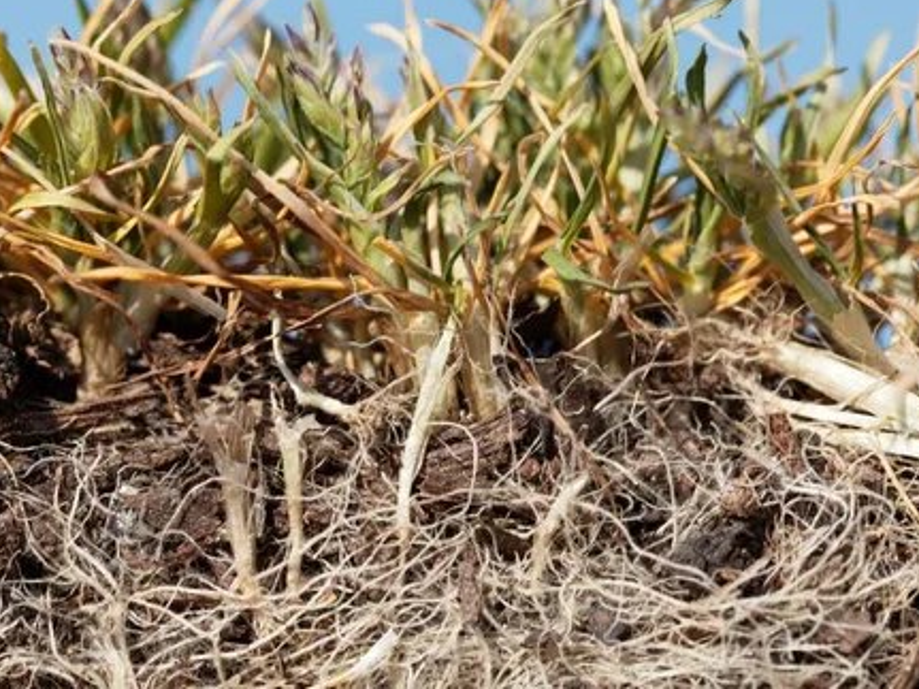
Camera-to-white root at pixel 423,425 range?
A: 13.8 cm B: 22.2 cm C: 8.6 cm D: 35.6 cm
A
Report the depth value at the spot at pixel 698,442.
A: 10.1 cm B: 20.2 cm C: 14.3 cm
C
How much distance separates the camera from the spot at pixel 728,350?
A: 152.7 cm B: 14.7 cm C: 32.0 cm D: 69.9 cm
B
